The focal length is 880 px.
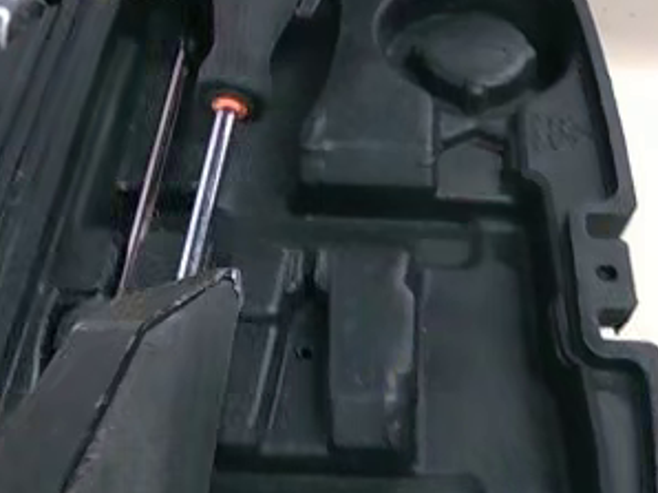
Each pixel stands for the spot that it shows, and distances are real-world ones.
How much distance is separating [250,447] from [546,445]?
0.208 feet

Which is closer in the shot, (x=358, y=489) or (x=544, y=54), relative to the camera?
(x=358, y=489)

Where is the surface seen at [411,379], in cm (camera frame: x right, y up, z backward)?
(1.8, -2.9, -18.7)

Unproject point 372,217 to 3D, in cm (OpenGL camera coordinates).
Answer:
(1.2, 0.7, -22.6)

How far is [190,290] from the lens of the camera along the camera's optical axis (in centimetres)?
9.5

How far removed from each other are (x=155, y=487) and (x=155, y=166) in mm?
153

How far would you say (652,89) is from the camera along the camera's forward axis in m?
0.254

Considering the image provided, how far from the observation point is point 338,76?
0.237 metres

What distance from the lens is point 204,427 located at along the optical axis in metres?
0.094

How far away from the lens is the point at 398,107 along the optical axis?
230 mm

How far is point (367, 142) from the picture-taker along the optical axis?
0.224 m

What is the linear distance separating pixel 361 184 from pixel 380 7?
0.206ft

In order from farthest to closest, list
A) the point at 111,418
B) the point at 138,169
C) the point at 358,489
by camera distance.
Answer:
the point at 138,169, the point at 358,489, the point at 111,418

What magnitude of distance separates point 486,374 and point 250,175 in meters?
0.077

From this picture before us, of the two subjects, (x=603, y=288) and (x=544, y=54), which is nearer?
(x=603, y=288)

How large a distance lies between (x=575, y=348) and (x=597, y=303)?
0.037 feet

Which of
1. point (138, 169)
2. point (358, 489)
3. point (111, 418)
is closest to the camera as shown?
point (111, 418)

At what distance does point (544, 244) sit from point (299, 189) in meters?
0.063

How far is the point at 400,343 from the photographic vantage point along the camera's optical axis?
19.0 cm

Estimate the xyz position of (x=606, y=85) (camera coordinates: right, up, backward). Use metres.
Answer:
(0.074, 0.044, -0.227)

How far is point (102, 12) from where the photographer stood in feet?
0.823

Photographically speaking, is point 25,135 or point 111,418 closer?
point 111,418

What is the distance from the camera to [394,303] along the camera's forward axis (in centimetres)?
19.6
